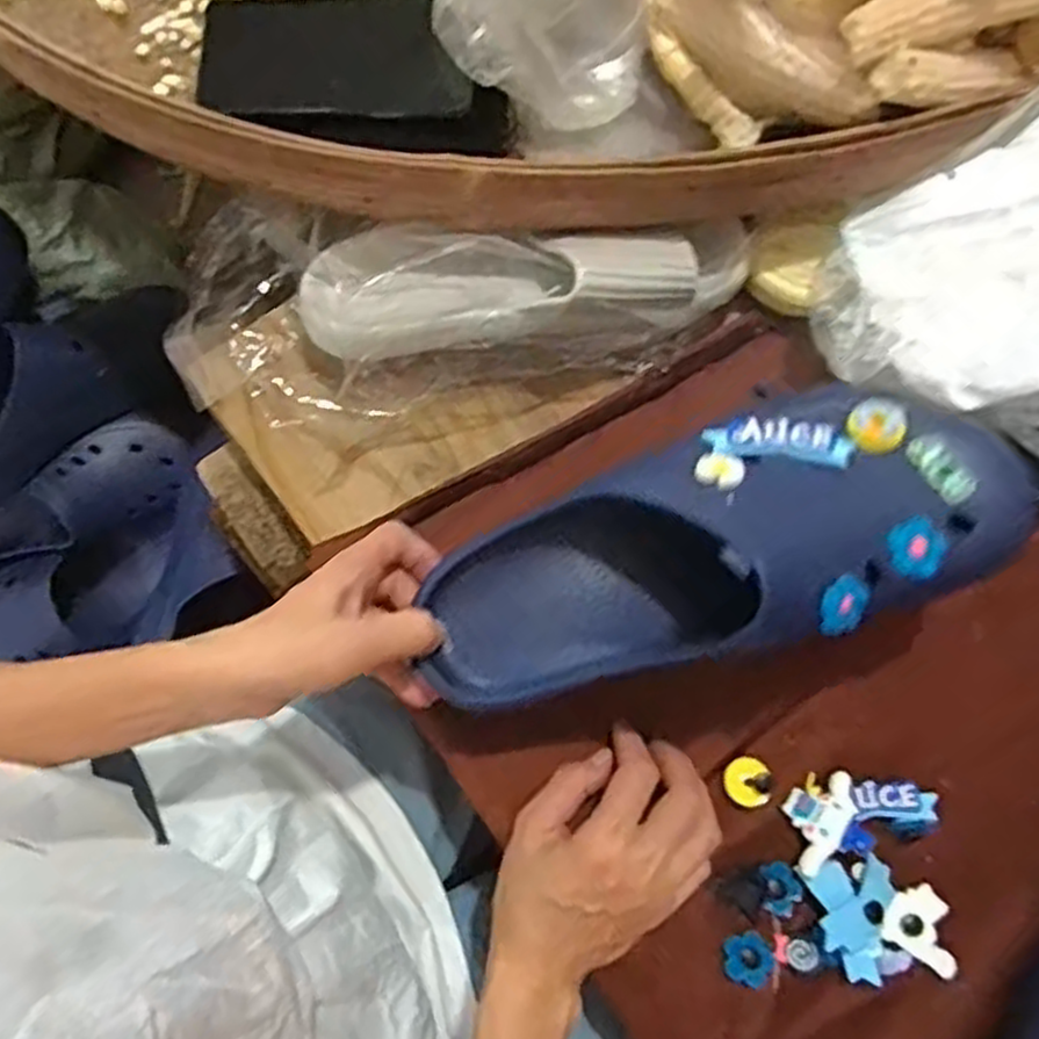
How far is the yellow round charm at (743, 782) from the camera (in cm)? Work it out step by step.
Opposite edges: (746, 755), (746, 811)
Physical size ≈ 3.0 cm
Apparent size = 811 - 755 = 56 px
Focal length ≈ 860 px
Distance from the camera = focal length · physical size / apparent size = 860 · 3.0 / 56 = 46.1 cm
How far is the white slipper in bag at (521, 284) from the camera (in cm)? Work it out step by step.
Opposite edges: (297, 293), (740, 290)
Physical size ≈ 25.4 cm
Apparent size = √((740 - 297)² + (293 - 290)²) = 443 px
Distance from the camera = focal length · physical size / apparent size = 860 · 25.4 / 443 = 49.3 cm
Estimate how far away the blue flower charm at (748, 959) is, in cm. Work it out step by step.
Opposite edges: (749, 929), (749, 989)
Physical size ≈ 3.0 cm
Apparent size = 989 - 929 = 60 px
Distance from the camera = focal length · physical size / apparent size = 860 · 3.0 / 60 = 43.0 cm
